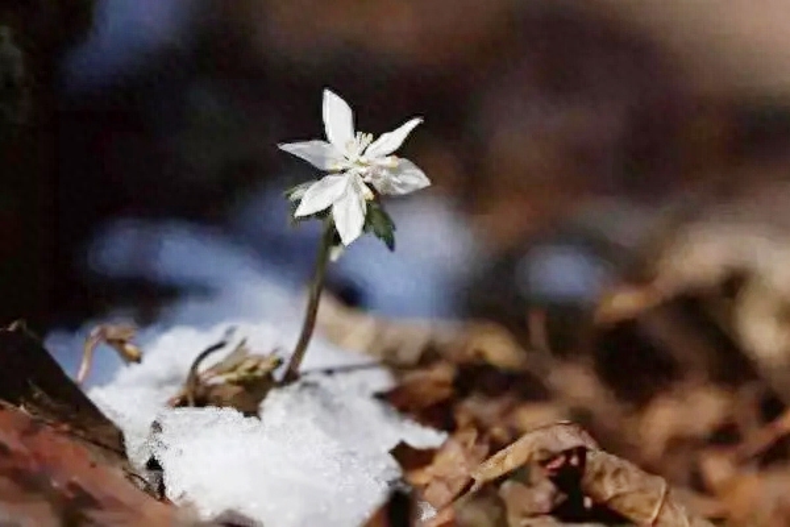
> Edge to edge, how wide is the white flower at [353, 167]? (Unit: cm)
2.1 cm
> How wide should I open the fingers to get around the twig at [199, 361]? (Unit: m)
0.001 m
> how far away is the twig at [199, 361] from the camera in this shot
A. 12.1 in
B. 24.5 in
A. 12.1 in
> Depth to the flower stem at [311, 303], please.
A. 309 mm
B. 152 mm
A. 309 mm
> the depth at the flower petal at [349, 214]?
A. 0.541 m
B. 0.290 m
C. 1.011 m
B. 0.290 m
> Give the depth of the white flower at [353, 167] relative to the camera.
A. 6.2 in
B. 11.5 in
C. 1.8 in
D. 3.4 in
B. 11.5 in
